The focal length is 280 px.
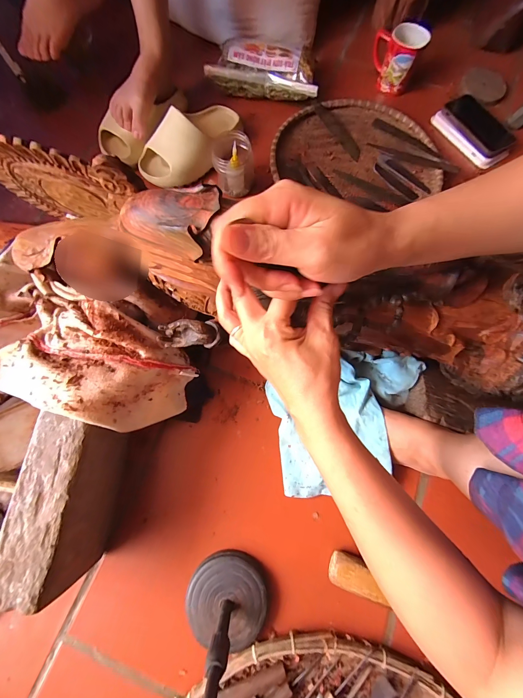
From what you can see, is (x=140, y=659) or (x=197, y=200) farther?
(x=140, y=659)

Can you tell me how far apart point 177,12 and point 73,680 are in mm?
1288

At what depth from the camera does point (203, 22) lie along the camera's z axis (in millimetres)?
671

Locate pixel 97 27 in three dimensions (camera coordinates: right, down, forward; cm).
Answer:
(-34.7, -68.0, 60.1)

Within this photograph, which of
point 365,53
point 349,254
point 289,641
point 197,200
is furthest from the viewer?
point 365,53

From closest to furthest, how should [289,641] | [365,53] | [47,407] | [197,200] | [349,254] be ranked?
1. [349,254]
2. [197,200]
3. [47,407]
4. [289,641]
5. [365,53]

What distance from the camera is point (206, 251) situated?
11.11 inches

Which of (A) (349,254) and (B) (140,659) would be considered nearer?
(A) (349,254)

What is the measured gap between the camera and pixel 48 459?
1.038ft

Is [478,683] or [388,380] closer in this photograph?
[478,683]

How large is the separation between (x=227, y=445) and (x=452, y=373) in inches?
13.80

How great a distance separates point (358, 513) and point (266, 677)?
336 millimetres

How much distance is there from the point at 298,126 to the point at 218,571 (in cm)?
82.7

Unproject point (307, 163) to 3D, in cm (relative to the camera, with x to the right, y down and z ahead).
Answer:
(9.6, -39.0, 59.7)

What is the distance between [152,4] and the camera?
1.634 feet

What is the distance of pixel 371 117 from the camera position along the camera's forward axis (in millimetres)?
624

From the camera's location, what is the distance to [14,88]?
583 millimetres

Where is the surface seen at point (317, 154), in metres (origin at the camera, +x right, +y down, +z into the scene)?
(0.118, -0.414, 0.604)

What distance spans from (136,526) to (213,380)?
0.237 metres

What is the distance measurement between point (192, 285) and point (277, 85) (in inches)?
23.11

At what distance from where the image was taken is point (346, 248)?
0.541 ft

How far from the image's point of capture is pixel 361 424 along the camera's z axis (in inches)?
16.38

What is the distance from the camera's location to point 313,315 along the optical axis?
0.787ft
